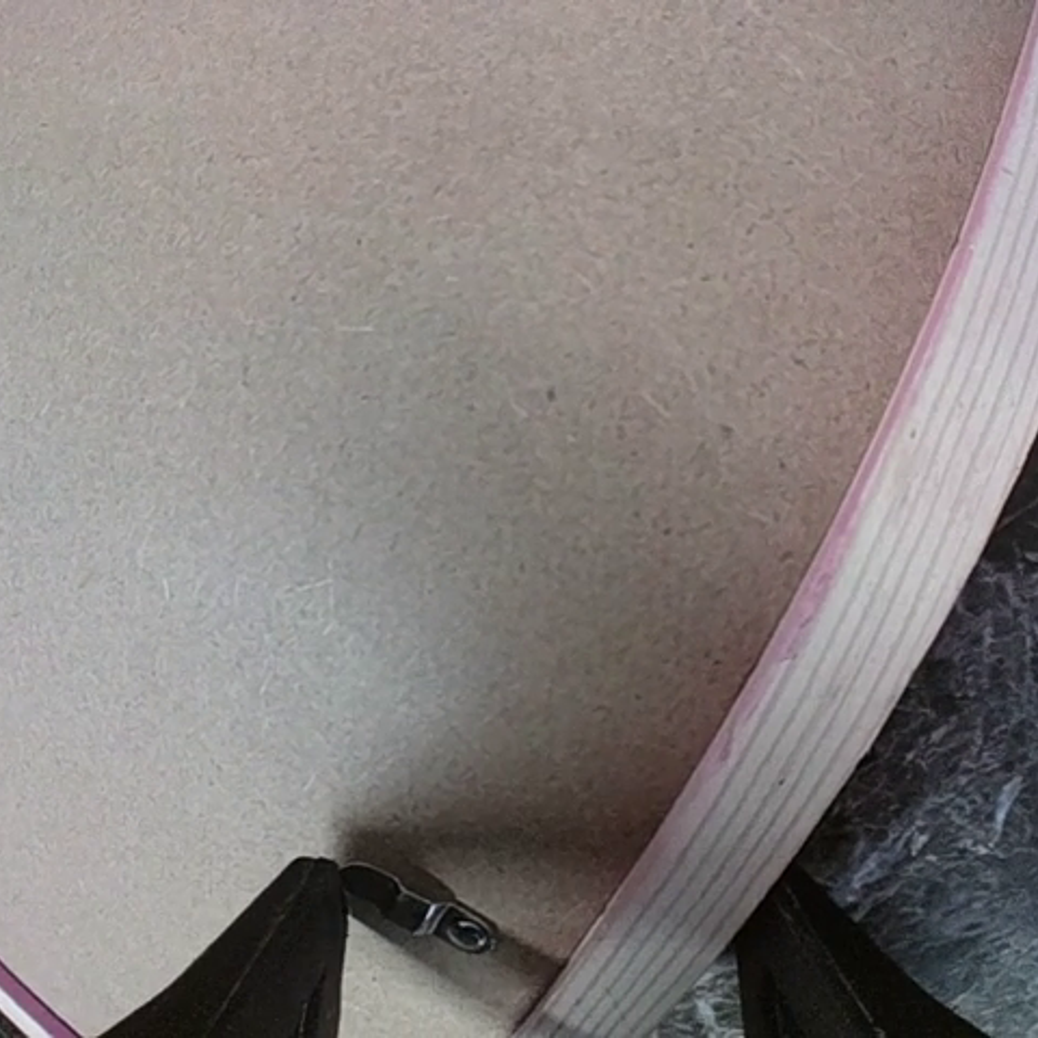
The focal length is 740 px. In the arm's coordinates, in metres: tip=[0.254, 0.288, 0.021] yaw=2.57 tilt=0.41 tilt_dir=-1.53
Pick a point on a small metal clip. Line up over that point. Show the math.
Small metal clip: pixel (435, 913)
Spot straight below the gripper: (541, 896)
Gap right in the image ≈ -0.015 m
Gap up in the image ≈ -0.004 m
Image right, in the arm's axes = (cos(yaw), sin(yaw)) = (cos(2.57), sin(2.57)) = (-0.841, 0.541)
Image up, in the arm's axes = (-sin(yaw), cos(yaw)) = (-0.541, -0.841)
Move = gap right × image right + gap up × image up = -0.015 × (-0.841, 0.541) + (-0.004) × (-0.541, -0.841) = (0.015, -0.005) m
Goal = tip + move = (0.254, 0.288) + (0.015, -0.005) = (0.269, 0.283) m
Distance to move = √(0.015² + (-0.005)²) = 0.016 m
Lined up already (within 0.02 m)? 0.016 < 0.02, so yes
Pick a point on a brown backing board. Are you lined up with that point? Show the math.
Brown backing board: pixel (377, 388)
Spot straight below the gripper: (541, 896)
Gap right in the image ≈ -0.020 m
Gap up in the image ≈ 0.068 m
Image right, in the arm's axes = (cos(yaw), sin(yaw)) = (cos(2.57), sin(2.57)) = (-0.841, 0.541)
Image up, in the arm's axes = (-sin(yaw), cos(yaw)) = (-0.541, -0.841)
Move = gap right × image right + gap up × image up = -0.020 × (-0.841, 0.541) + 0.068 × (-0.541, -0.841) = (-0.020, -0.068) m
Goal = tip + move = (0.254, 0.288) + (-0.020, -0.068) = (0.234, 0.220) m
Distance to move = √((-0.020)² + (-0.068)²) = 0.071 m
Lined up (within 0.02 m)? 0.071 ≥ 0.02, so no
